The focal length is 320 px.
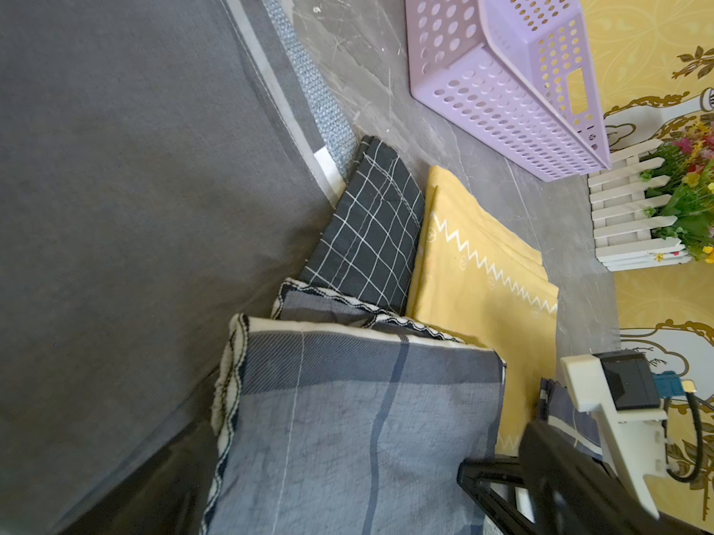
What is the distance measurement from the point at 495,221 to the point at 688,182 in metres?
0.437

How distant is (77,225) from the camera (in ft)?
0.398

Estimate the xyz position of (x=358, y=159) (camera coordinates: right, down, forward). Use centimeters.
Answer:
(0.1, -6.5, 20.3)

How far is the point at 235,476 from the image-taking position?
0.130m

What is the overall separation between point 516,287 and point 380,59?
0.244 meters

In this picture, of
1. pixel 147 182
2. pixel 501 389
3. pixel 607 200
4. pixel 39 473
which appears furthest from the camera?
pixel 607 200

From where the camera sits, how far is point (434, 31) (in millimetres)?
268

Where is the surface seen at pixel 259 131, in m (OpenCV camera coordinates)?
(-0.053, -0.069, 0.174)

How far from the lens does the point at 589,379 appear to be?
215 millimetres

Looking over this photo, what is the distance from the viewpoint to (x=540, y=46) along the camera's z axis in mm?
498

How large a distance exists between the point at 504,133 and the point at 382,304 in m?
0.257

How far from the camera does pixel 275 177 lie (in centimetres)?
17.6

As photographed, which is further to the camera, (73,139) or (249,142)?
(249,142)

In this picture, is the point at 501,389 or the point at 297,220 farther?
the point at 501,389

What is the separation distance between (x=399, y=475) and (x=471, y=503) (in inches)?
3.48

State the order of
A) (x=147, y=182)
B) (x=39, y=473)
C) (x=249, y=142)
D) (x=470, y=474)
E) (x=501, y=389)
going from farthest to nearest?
(x=501, y=389), (x=470, y=474), (x=249, y=142), (x=147, y=182), (x=39, y=473)

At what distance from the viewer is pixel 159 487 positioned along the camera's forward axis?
0.264 ft

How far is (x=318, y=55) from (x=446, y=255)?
0.546 ft

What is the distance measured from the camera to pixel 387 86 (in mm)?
273

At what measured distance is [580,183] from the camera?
2.024ft

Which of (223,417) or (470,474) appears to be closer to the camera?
(223,417)

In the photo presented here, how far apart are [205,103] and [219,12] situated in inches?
1.94

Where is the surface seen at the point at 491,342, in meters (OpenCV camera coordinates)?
(0.123, 0.064, 0.294)
